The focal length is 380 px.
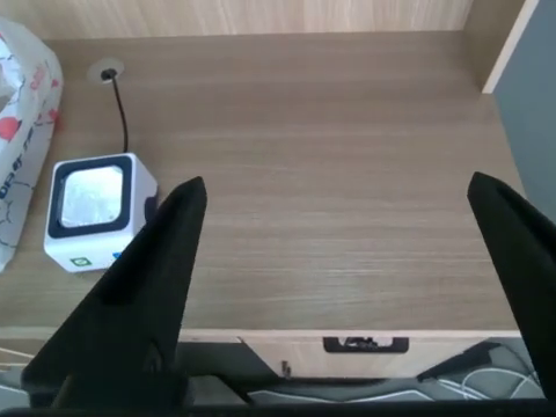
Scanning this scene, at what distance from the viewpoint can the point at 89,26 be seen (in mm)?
610

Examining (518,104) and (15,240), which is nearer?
(15,240)

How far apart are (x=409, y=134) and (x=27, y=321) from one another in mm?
486

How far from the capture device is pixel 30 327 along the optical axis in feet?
1.307

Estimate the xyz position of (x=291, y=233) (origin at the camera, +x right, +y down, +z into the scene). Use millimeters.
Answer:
(17, 28, 428)

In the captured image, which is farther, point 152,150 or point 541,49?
point 541,49

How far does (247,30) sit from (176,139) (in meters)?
0.225

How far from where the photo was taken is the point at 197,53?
1.961 feet

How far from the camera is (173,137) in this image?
20.22 inches

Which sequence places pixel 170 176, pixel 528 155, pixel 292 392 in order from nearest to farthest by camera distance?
pixel 170 176
pixel 292 392
pixel 528 155

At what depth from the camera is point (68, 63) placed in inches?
24.12

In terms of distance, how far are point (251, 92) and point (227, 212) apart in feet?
0.659

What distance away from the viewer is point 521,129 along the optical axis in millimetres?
1371

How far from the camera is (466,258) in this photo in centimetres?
40.0

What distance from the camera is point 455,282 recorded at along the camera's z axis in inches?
15.28

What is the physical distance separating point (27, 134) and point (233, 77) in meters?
0.275

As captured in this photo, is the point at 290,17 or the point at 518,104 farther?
the point at 518,104

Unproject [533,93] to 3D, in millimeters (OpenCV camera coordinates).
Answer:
(1053, -476, 1465)

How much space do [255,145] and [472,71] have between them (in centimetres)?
34.0

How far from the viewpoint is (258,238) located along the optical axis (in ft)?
1.403

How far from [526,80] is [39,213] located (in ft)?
5.815

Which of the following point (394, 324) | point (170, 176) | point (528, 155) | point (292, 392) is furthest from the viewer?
point (528, 155)

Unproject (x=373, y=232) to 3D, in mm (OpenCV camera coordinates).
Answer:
(110, 27, 422)
